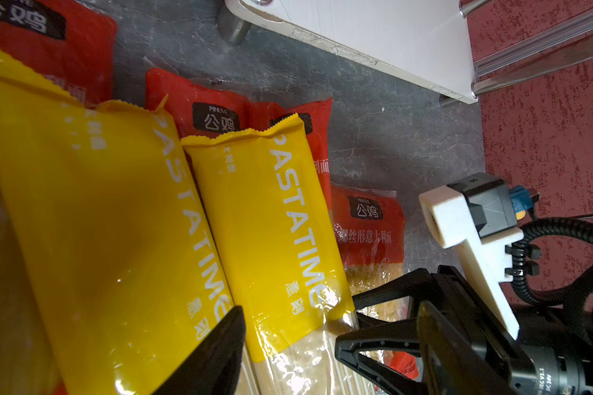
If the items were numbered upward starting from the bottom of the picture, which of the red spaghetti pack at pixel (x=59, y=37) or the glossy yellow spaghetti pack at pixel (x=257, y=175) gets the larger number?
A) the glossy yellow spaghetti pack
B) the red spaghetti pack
B
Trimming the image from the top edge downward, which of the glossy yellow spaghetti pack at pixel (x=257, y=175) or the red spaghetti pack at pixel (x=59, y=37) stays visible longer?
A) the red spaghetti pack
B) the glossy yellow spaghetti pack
B
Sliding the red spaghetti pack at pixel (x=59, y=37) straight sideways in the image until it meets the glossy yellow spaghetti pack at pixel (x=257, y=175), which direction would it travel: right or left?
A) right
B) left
A
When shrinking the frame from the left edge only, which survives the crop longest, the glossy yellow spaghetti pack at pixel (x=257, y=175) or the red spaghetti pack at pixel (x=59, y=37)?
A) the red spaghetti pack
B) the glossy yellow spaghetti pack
B
